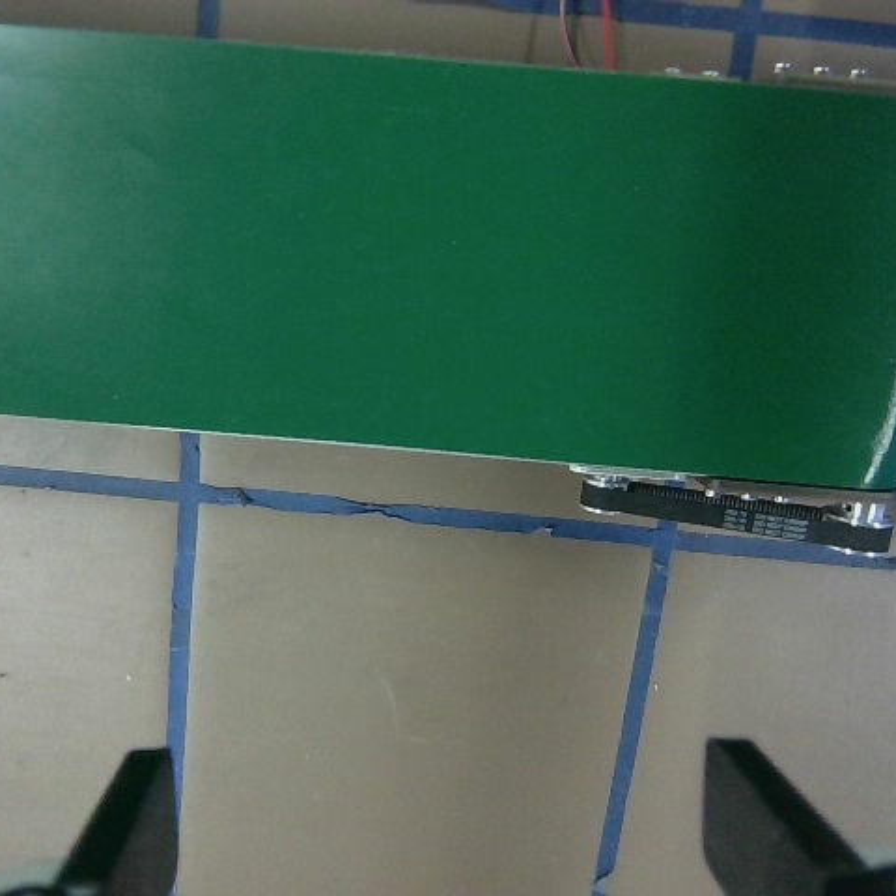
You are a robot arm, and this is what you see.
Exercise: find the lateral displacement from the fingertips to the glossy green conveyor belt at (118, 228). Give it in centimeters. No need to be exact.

Measured left/right from the fingertips, the glossy green conveyor belt at (118, 228) sits 11 cm left.

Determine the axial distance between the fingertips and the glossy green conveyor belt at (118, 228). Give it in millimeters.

The axial distance from the jaws to the glossy green conveyor belt at (118, 228) is 187 mm.

